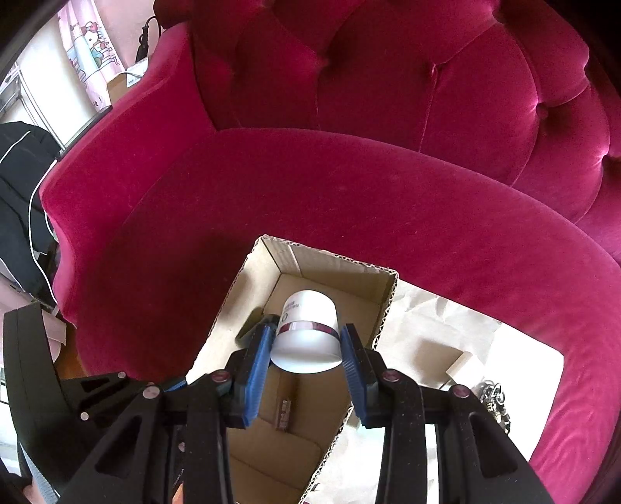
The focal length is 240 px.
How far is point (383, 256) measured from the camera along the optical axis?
246 mm

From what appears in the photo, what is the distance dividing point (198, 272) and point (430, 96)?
0.40 metres

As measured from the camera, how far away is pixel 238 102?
38.5 centimetres

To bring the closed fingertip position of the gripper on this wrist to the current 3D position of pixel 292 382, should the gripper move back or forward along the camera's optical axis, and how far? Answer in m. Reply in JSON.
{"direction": "forward", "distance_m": 0.066}

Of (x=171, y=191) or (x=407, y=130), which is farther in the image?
(x=171, y=191)

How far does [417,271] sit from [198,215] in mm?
298

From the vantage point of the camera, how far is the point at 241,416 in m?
0.06

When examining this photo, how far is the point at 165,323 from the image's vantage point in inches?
9.66

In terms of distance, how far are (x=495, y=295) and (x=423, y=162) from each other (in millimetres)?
216

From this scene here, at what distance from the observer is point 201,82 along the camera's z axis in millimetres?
358

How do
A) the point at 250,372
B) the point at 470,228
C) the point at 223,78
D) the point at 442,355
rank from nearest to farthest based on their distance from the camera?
the point at 250,372, the point at 442,355, the point at 470,228, the point at 223,78

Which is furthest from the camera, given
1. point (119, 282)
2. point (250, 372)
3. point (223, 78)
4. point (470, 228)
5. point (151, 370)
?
point (223, 78)

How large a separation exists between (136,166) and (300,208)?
35.1 centimetres

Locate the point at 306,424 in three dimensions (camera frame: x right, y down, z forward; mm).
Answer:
(-2, 142, 181)

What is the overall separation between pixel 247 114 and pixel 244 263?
1.275ft

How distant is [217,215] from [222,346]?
0.20 m

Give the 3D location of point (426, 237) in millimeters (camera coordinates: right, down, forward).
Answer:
(135, -35, 248)

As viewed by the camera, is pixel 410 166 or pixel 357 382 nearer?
pixel 357 382

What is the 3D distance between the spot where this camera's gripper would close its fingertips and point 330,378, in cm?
9.6

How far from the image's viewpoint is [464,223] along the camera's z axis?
24.8 centimetres

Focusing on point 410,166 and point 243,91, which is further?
point 243,91

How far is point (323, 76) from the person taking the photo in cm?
28.8

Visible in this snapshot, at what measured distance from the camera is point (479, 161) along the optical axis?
0.924ft

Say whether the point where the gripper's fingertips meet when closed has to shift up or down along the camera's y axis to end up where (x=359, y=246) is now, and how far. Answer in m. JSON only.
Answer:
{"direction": "up", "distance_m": 0.059}

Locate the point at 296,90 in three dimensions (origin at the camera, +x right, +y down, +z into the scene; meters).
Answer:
(-0.021, -0.305, 0.326)

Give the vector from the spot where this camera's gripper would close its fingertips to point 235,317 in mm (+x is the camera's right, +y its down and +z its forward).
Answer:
(-63, 6, 64)

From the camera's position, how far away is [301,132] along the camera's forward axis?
1.230 feet
